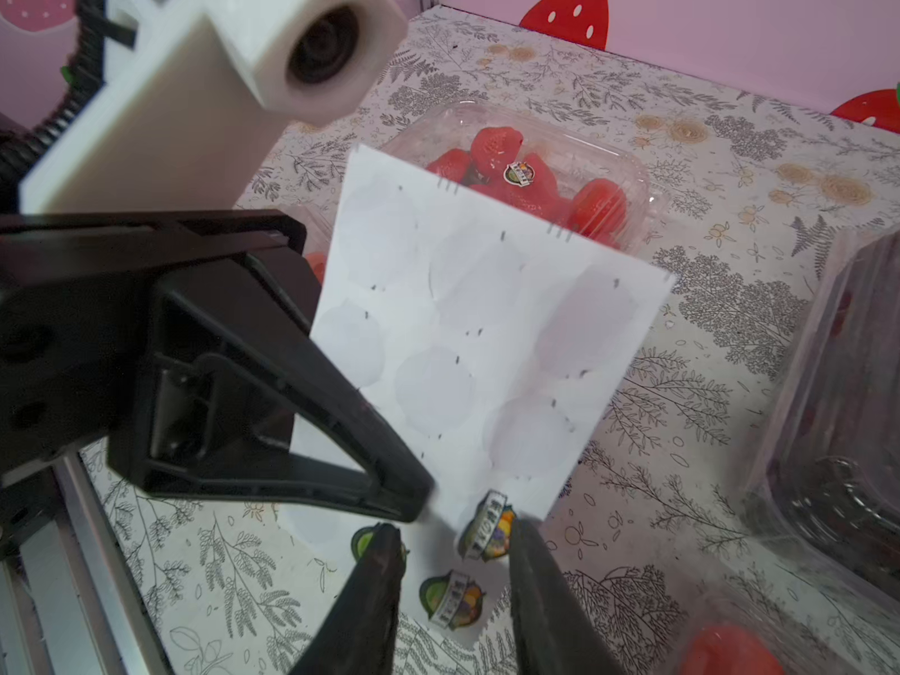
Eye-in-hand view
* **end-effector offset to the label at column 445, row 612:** 0.3cm to the left, 2.9cm down and 0.1cm forward
